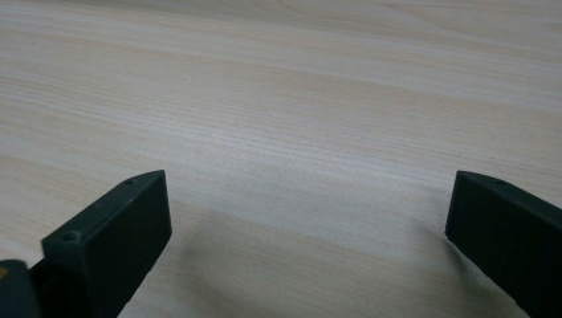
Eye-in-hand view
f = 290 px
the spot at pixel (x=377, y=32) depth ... 0.171 m
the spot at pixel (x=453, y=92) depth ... 0.142 m
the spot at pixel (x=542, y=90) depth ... 0.137 m
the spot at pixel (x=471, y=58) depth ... 0.153 m
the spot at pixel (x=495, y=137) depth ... 0.127 m
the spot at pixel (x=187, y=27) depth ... 0.193 m
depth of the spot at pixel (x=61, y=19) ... 0.215 m
